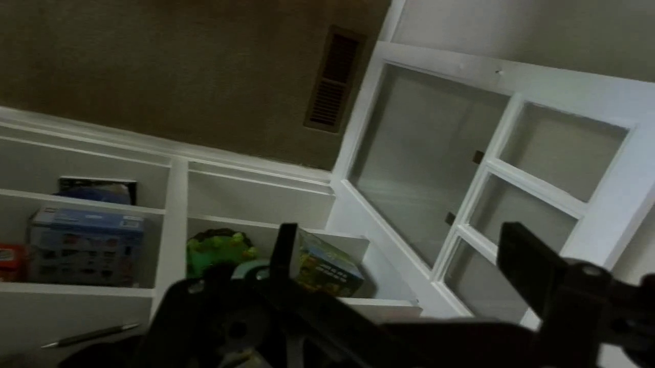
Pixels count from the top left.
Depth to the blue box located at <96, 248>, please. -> 76.9cm
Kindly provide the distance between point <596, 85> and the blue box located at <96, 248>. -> 92.5cm
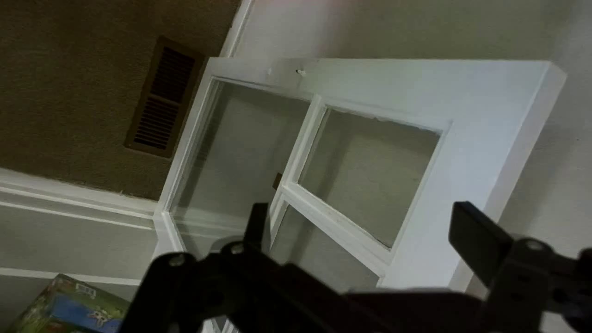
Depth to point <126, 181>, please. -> 103.4cm
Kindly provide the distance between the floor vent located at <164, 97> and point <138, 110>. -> 8.5cm
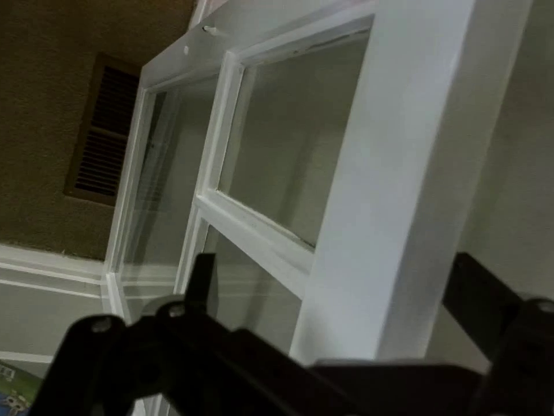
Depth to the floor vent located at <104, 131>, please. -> 99.2cm
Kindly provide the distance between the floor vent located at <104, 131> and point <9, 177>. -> 23.3cm
